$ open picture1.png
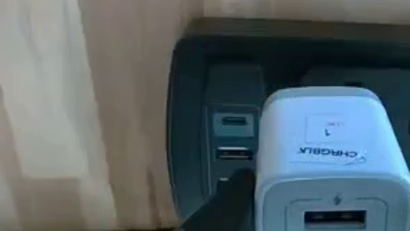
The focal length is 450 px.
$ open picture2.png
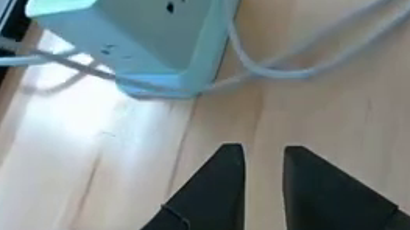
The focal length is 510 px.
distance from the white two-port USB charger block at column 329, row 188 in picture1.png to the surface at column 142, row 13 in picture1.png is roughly 11.1 centimetres
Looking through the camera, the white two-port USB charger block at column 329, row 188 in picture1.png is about 8.1 centimetres away.
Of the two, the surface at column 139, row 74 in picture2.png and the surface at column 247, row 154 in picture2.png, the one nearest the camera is the surface at column 247, row 154 in picture2.png.
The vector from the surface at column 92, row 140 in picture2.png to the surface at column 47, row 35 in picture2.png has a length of 14.0 centimetres.
